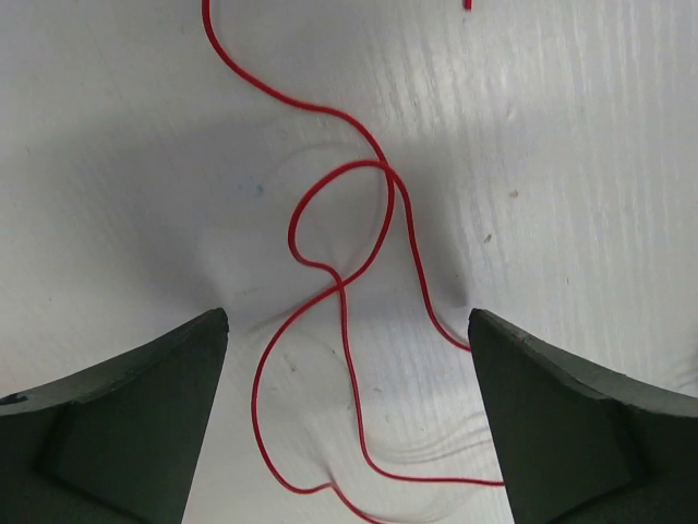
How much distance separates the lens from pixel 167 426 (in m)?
0.100

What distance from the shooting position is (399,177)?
0.441 feet

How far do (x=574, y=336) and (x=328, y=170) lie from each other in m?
0.112

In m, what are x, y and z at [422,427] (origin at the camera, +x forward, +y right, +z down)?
(0.179, 0.030, 0.067)

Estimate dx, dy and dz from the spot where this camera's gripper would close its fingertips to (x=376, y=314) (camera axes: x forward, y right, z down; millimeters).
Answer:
(6, 11, 0)

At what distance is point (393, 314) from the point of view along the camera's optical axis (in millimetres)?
155

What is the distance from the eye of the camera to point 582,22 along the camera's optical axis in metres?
0.118

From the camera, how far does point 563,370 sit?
0.294 ft

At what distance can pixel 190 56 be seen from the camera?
11.8 centimetres

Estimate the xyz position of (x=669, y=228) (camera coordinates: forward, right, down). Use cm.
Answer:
(14.6, 10.9, -1.4)

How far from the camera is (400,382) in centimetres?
16.9

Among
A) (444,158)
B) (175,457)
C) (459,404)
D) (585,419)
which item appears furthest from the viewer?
(459,404)

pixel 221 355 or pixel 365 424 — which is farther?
pixel 365 424

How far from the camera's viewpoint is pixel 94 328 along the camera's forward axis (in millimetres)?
152

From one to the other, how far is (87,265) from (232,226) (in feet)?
0.170

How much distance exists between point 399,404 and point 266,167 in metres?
0.106

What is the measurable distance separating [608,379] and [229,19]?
4.98 inches

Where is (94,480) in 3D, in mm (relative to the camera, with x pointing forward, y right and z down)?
(72, -44, 36)

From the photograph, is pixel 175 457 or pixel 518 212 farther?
pixel 518 212

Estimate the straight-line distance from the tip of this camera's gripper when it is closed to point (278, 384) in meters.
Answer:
0.042

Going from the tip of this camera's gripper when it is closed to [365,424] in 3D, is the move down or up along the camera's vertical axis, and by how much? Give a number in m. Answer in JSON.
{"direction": "down", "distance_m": 0.047}

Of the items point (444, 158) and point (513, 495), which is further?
point (444, 158)

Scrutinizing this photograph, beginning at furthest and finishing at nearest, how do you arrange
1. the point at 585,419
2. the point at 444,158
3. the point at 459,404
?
the point at 459,404 → the point at 444,158 → the point at 585,419

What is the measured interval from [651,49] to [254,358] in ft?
0.529

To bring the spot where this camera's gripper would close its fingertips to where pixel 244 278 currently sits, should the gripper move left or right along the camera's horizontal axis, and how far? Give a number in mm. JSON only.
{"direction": "left", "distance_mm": 35}

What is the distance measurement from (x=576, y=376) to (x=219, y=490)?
167 mm

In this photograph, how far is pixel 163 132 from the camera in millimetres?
126
